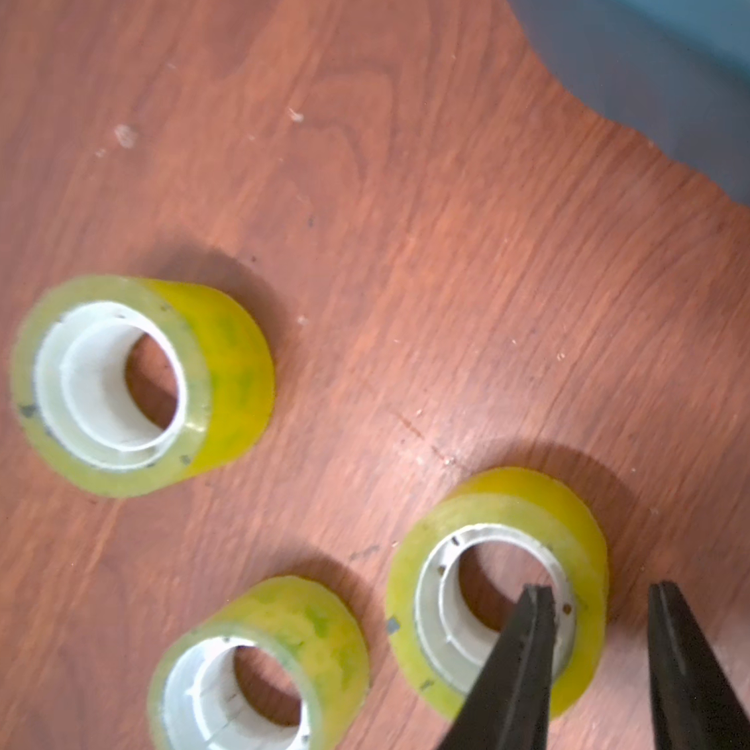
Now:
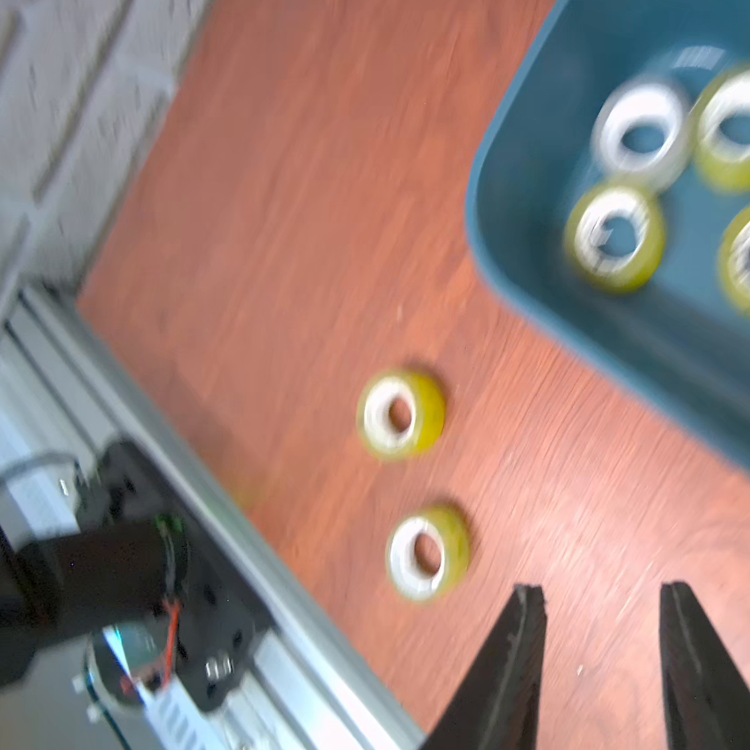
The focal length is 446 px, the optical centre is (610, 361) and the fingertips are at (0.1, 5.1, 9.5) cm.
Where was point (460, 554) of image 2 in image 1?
[348, 680]
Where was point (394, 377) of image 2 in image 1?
[125, 296]
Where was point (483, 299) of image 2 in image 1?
[355, 83]
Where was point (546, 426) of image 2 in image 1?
[530, 390]
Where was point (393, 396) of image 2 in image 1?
[127, 339]
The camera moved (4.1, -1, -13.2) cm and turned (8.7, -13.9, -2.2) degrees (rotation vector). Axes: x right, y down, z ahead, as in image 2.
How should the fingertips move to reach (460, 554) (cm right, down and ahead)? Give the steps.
Match in image 1: (348, 680)
Lens distortion: small
Corrected for the turn = (348, 680) rotated by (-8.7, 13.9, 2.2) degrees = (443, 741)
Parallax in y = 741 - 554 = 187 px
Pixels from centre = 741 - 361 = 380 px
Depth = (focal length * move down - pixels from centre * move ahead) / parallax = (446 * (-1) - 380 * (-13.2)) / 187 = (-446 - (-5016)) / 187 = 4570 / 187 = 24.4 cm
Right of the camera ≈ -8.2 cm
Down from the camera ≈ 9.9 cm
Offset = (right, down, depth) - fingertips = (-8.2, 9.9, 24.4) - (0.1, 5.1, 9.5) = (-8.3, 4.8, 14.9) cm
Between the fingers? no
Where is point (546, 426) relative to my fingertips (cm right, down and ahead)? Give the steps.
Match in image 1: (530, 390)
Lens distortion: small
Corrected for the turn = (530, 390) rotated by (-8.7, 13.9, 2.2) degrees = (636, 458)
Parallax in x = 636 - 546 = 90 px
Pixels from centre = 636 - 610 = 26 px
Depth = (focal length * move right - pixels from centre * move ahead) / parallax = (446 * 4.1 - 26 * (-13.2)) / 90 = (1828.6 - (-343.2)) / 90 = 2171.8 / 90 = 24.1 cm
Right of the camera ≈ -3.5 cm
Down from the camera ≈ 3.3 cm
Offset = (right, down, depth) - fingertips = (-3.5, 3.3, 24.1) - (0.1, 5.1, 9.5) = (-3.6, -1.8, 14.6) cm
Between the fingers? no
